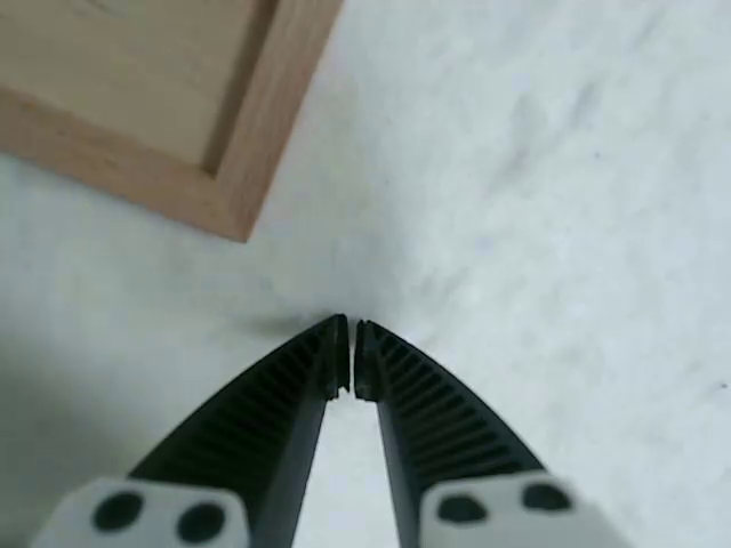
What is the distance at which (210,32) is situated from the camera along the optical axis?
0.10 m

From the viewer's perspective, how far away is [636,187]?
0.12m

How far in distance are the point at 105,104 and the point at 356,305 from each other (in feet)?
0.22

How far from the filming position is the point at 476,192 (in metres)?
0.11

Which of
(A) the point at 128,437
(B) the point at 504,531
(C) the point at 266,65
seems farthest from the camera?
(A) the point at 128,437

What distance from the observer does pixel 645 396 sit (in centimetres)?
13.1

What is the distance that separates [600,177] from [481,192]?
0.03 meters

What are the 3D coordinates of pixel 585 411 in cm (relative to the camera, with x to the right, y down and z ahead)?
(5.7, 3.7, 13.1)

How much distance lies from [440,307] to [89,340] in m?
0.08

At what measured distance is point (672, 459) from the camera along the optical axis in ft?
0.45

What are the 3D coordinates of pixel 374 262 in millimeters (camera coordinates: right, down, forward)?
(3, -1, 117)

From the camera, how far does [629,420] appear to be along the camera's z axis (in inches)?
5.23

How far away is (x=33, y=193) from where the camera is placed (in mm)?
107

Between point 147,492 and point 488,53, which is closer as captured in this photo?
point 147,492

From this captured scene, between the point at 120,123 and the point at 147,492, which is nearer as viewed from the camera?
the point at 147,492

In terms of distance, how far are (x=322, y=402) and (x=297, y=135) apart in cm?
5.7

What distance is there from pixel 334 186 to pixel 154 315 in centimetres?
4.9

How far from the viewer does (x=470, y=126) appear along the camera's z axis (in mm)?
110

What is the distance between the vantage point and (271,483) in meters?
0.08

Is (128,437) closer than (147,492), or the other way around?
(147,492)

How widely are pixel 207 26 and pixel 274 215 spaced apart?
0.04m

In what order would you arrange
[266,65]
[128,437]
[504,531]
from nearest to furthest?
[504,531] < [266,65] < [128,437]

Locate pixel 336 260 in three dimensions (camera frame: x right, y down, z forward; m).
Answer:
(-0.005, -0.001, 0.116)
